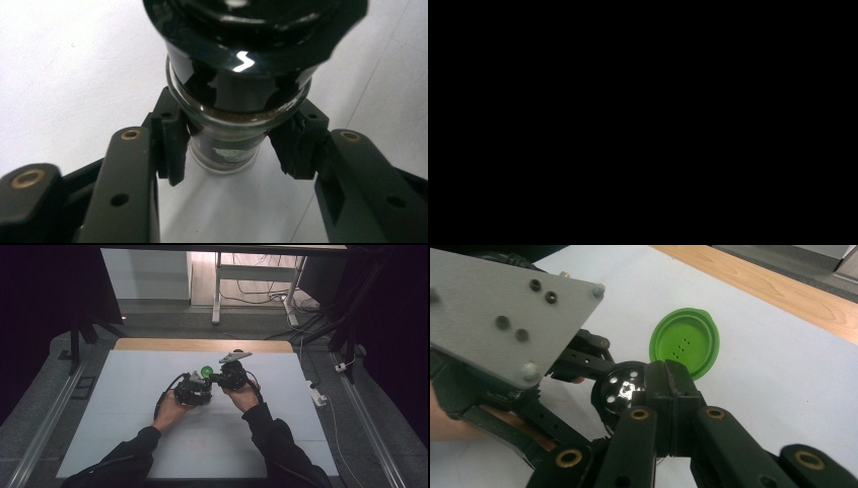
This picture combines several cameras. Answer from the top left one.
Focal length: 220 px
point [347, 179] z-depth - 4 centimetres
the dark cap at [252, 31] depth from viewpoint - 3 centimetres
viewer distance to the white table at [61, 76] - 15 centimetres
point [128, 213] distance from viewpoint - 3 centimetres
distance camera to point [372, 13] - 18 centimetres
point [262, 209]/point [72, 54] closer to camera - point [262, 209]
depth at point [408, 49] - 16 centimetres
